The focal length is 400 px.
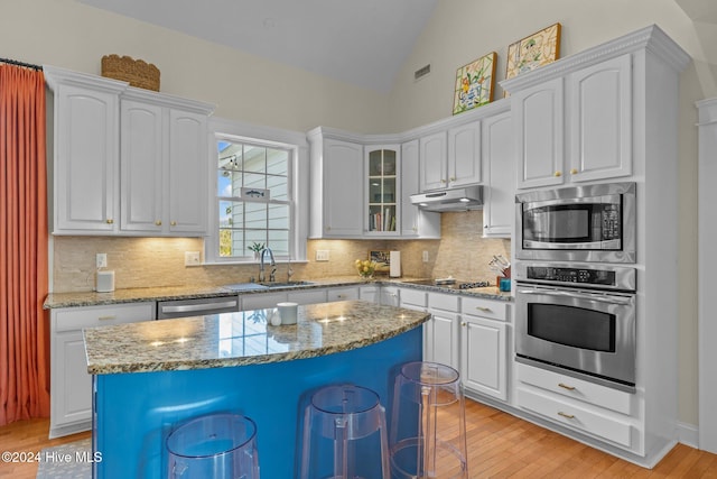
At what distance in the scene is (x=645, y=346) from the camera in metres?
2.42

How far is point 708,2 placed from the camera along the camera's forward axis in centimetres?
266

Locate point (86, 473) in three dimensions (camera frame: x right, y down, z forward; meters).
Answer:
(-1.59, 1.37, 2.35)

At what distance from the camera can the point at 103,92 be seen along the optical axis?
3.06 meters

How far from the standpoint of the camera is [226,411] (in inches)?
58.9

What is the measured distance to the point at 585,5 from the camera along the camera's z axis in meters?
3.27

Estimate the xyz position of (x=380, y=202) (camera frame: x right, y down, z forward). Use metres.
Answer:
(0.25, -0.43, 4.61)

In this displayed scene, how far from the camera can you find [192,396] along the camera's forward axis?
1436 mm

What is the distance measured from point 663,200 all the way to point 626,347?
38.8 inches

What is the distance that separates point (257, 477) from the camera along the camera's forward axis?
1374 millimetres

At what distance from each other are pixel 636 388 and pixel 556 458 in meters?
0.65

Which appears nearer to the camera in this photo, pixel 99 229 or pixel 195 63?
pixel 99 229

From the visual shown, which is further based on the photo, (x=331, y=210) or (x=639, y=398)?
(x=331, y=210)

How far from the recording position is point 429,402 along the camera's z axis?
202cm

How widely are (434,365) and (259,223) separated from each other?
275 cm

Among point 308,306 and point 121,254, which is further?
point 121,254

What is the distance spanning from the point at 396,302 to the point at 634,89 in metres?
2.65

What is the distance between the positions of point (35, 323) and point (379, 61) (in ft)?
14.3

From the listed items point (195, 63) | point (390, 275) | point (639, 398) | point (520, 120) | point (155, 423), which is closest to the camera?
point (155, 423)

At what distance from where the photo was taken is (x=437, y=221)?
4473 mm

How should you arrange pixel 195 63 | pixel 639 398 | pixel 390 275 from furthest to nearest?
pixel 390 275, pixel 195 63, pixel 639 398

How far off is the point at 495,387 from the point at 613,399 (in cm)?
86

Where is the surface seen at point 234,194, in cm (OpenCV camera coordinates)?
(-129, -47, 419)
